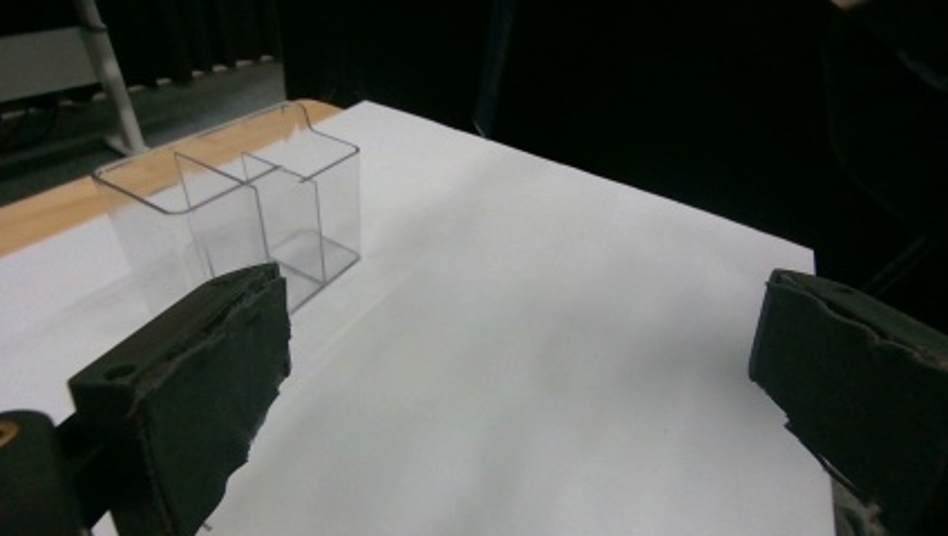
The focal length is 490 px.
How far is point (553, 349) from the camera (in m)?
0.311
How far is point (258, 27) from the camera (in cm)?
232.8
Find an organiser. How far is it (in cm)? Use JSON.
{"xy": [235, 199], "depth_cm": 23.2}
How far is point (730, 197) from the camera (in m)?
0.705
